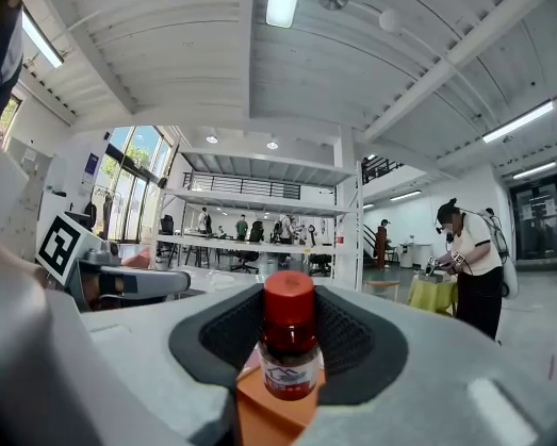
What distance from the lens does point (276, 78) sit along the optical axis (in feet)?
4.825

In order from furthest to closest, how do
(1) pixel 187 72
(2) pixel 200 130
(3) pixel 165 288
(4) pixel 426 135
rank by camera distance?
1. (2) pixel 200 130
2. (4) pixel 426 135
3. (1) pixel 187 72
4. (3) pixel 165 288

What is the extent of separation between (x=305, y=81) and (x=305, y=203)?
4.899ft

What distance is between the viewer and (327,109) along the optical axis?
1891mm

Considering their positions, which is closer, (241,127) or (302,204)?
(302,204)

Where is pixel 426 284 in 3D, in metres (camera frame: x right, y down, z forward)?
(1.396, 0.632, 1.146)

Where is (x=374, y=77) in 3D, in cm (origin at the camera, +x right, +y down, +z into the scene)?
(106.8, -165.0, 121.0)

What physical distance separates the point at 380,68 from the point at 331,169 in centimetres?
131.7

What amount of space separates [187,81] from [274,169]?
166.2cm

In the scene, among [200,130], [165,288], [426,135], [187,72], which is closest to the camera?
[165,288]

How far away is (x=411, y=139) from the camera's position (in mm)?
2120

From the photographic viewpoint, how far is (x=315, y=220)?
494.4 centimetres

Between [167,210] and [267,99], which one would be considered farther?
[167,210]

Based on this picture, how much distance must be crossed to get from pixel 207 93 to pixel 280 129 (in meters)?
1.160

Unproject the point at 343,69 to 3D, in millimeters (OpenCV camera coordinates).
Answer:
(686, -1675, 1223)

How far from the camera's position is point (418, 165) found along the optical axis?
2462 mm

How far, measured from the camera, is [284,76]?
1.434 meters

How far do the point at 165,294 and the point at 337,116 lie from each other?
268.5cm

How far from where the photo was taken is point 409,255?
382.7 cm

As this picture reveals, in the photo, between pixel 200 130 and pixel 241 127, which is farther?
pixel 200 130

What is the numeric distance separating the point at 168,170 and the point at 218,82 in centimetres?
131.1

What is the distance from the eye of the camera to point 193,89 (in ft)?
5.349

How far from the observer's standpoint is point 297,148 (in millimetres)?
6647
